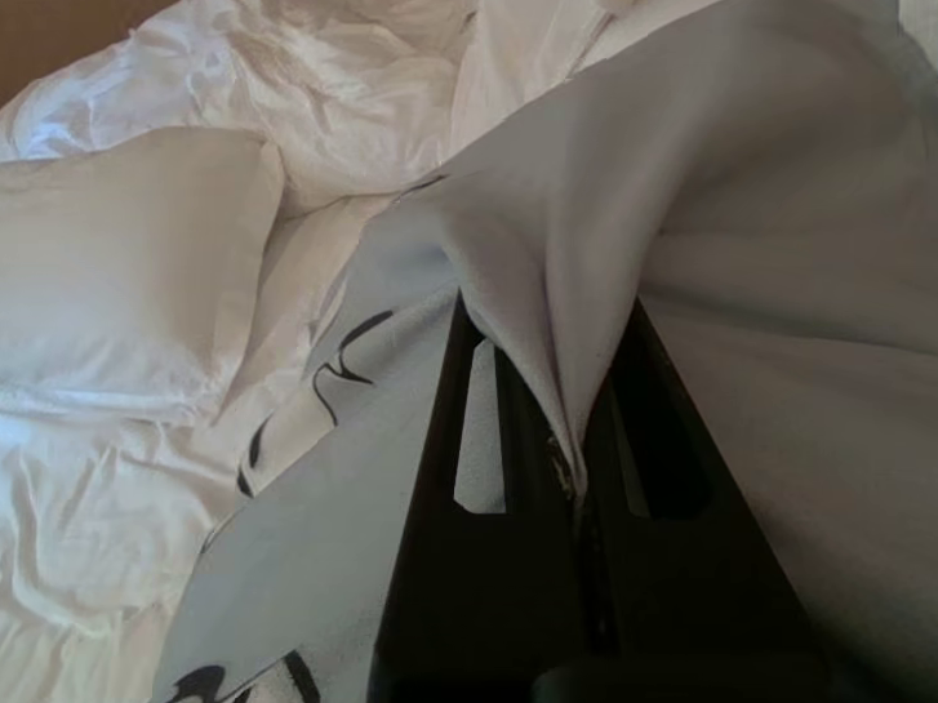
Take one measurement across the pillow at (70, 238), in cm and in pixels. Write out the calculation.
Real size ≈ 32.5 cm
Endpoints: (54, 391), (79, 156)
Apparent size = √((79 − 54)² + (391 − 156)²) = 236 px
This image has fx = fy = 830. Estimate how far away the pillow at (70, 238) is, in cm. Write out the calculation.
Depth = focal length × real size ÷ apparent size = 830 × 32.5 ÷ 236 = 114.3 cm
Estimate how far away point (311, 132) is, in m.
1.121
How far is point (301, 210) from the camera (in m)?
1.173
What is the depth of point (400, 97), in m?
1.056
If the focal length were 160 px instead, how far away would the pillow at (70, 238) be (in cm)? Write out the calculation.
Depth = focal length × real size ÷ apparent size = 160 × 32.5 ÷ 236 = 22.0 cm
